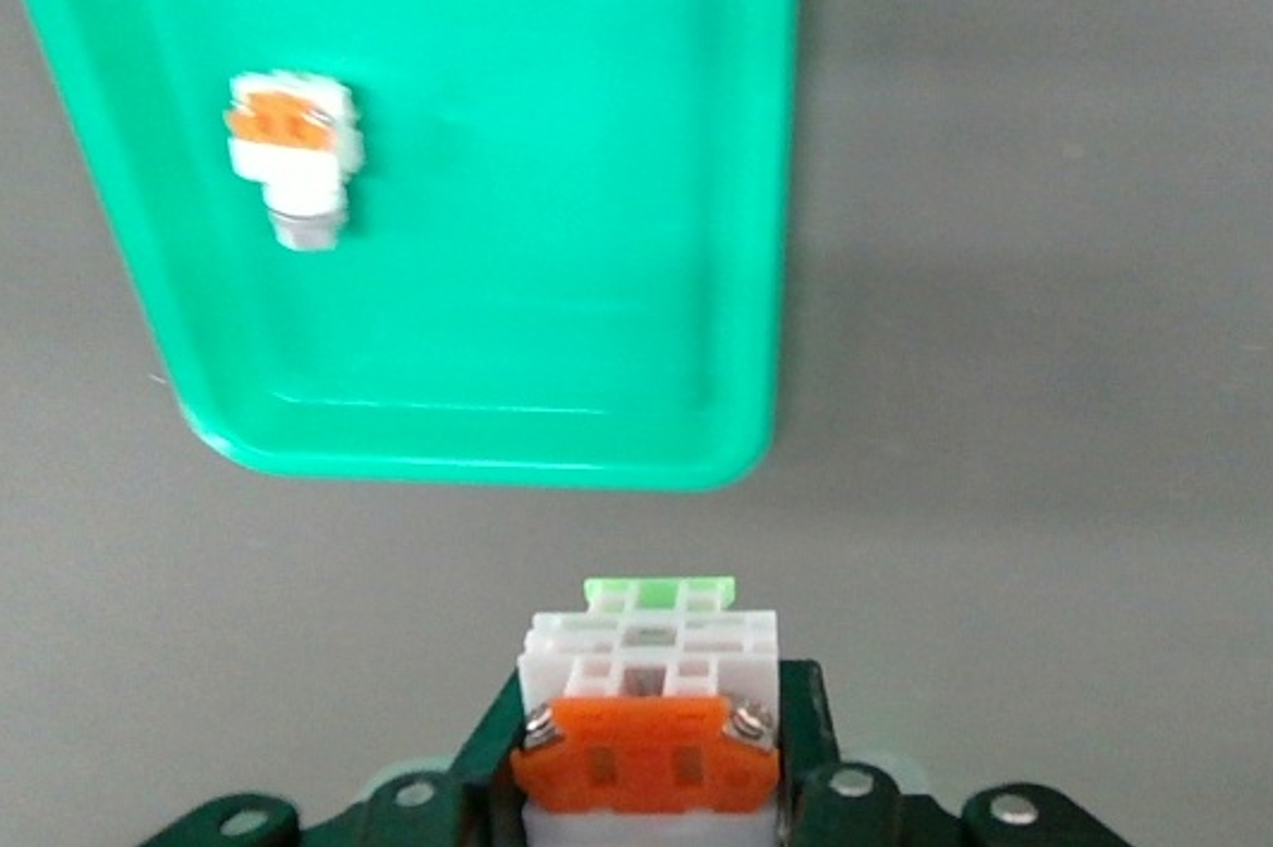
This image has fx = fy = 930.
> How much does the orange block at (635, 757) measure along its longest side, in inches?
around 1.5 inches
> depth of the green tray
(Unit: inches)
Its depth is about 13.4 inches.
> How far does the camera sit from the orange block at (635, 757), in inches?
It's about 4.9 inches away.
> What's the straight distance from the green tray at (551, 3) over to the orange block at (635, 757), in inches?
11.6 inches or so.
